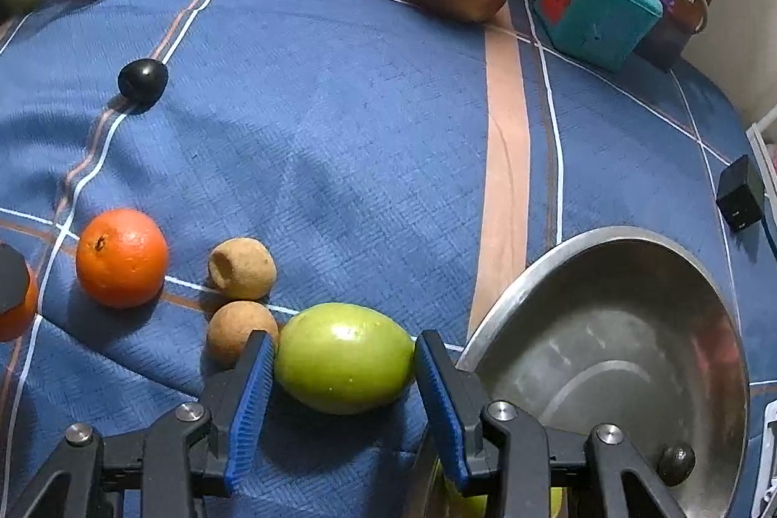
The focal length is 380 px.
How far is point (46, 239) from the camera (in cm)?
14.7
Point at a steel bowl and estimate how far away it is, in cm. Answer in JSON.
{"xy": [622, 312], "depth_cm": 15.8}
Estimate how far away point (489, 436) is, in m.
0.073
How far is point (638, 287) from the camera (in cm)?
15.4
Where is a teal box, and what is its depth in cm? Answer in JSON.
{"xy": [595, 11], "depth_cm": 19.0}
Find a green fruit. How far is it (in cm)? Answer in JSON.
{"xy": [345, 358], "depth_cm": 11.2}
